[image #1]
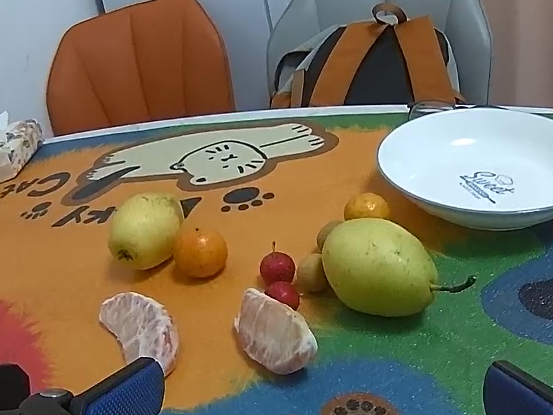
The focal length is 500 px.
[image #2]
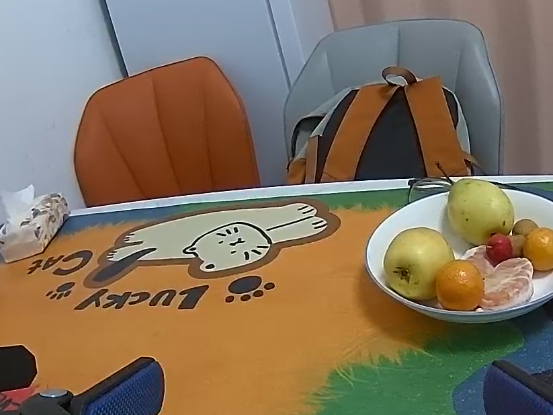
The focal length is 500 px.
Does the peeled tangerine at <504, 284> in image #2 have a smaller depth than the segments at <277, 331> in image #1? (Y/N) N.
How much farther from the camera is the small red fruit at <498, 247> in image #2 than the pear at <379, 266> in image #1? 0.129 m.
